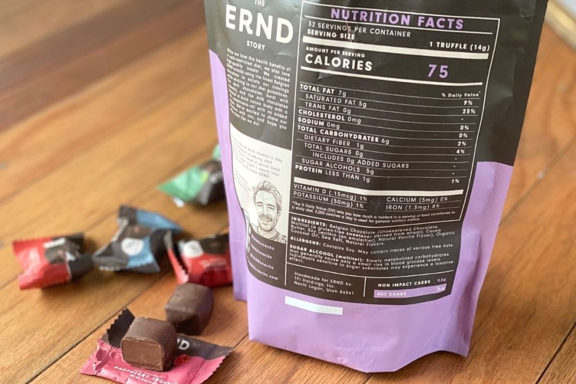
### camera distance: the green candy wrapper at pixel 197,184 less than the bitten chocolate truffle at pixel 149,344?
Nope

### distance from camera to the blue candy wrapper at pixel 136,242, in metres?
Approximately 0.598 m.

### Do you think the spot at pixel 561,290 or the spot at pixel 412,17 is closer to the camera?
The spot at pixel 412,17, I think.

